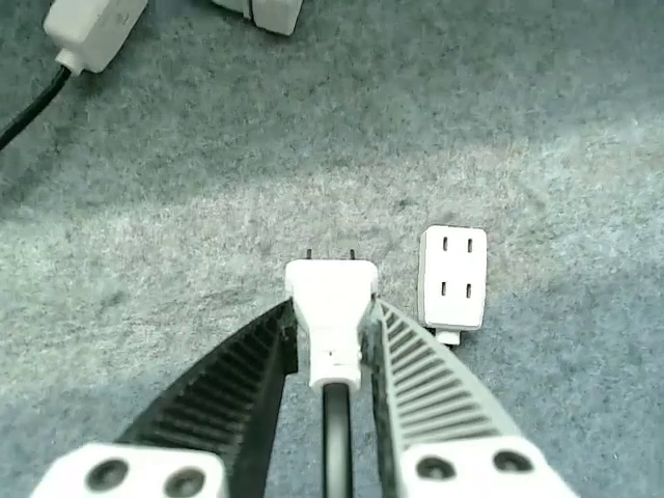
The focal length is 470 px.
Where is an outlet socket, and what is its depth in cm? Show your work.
Position in the image: (453, 276)
Opposite edges: (449, 343), (454, 226)
Apparent size = sqrt((454 - 449)**2 + (343 - 226)**2) = 117 px
True size ~ 5.7 cm
Distance = focal length * true size / apparent size = 470 * 5.7 / 117 = 22.9 cm
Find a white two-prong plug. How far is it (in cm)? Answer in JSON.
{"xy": [329, 285], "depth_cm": 13.1}
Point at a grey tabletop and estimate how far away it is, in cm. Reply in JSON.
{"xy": [519, 125], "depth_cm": 26.7}
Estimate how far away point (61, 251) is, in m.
0.21
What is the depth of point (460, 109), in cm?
26.1
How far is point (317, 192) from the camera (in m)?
0.24
